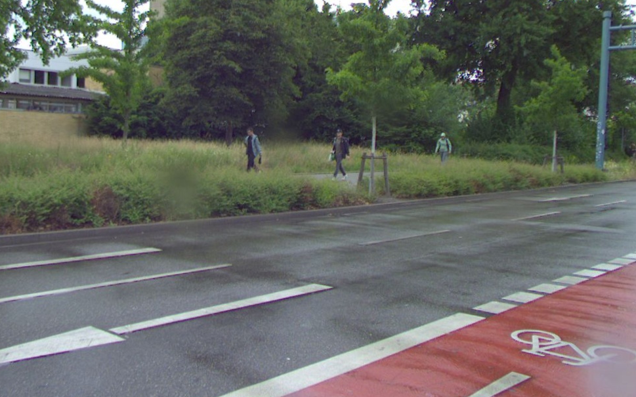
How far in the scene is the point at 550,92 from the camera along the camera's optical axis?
28.9m

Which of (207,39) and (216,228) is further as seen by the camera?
(207,39)

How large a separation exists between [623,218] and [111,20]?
16.5 m

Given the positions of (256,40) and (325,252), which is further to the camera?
(256,40)

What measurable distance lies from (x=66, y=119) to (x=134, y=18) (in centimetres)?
1219

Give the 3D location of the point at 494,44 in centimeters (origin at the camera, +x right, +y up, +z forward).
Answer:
(1077, 935, 4324)

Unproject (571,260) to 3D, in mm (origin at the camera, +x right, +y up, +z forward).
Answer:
(3339, -778, 9792)

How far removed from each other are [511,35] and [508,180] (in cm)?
2252

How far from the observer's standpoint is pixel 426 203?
18.5 m

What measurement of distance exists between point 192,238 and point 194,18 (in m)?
20.5

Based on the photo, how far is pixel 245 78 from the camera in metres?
29.2

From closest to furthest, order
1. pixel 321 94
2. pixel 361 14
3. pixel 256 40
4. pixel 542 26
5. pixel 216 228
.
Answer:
pixel 216 228 → pixel 361 14 → pixel 256 40 → pixel 321 94 → pixel 542 26

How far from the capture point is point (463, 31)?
46.4 metres

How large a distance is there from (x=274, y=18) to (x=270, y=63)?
1.93 metres

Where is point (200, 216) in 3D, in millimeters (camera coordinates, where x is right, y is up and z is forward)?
(-2230, -337, 12268)

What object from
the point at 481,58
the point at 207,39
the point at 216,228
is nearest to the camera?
the point at 216,228

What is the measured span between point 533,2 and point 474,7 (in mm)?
3580

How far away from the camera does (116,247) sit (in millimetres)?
9024

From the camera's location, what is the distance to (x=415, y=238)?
11332mm

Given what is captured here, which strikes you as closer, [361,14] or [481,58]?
[361,14]

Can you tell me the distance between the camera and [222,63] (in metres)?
27.4

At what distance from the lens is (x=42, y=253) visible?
325 inches

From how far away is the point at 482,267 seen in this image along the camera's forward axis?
8953 millimetres
